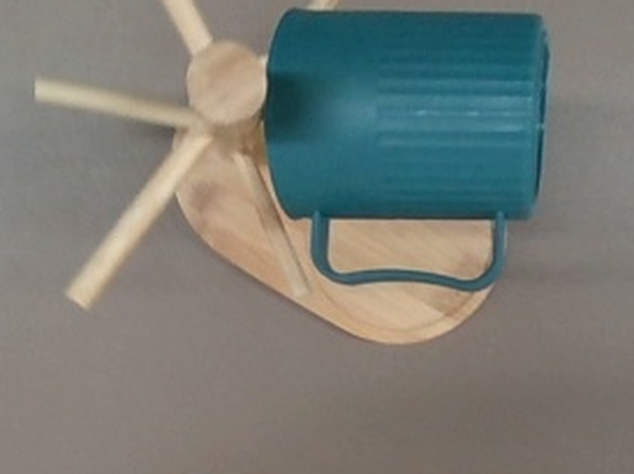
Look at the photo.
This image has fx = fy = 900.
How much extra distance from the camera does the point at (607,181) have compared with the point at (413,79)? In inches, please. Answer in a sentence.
In this image, the point at (607,181) is behind the point at (413,79) by roughly 10.3 inches.

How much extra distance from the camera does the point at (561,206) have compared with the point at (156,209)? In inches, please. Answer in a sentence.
In this image, the point at (561,206) is behind the point at (156,209) by roughly 10.7 inches.

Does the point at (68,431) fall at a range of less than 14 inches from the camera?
no

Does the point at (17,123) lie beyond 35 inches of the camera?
no

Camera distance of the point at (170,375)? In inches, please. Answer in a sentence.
In camera coordinates, the point at (170,375) has a depth of 22.5 inches.

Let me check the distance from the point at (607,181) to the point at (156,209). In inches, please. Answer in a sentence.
In the real scene, the point at (607,181) and the point at (156,209) are separated by 14.5 inches, point to point.

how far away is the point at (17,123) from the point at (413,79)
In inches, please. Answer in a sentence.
The distance separating the point at (413,79) and the point at (17,123) is roughly 12.3 inches.

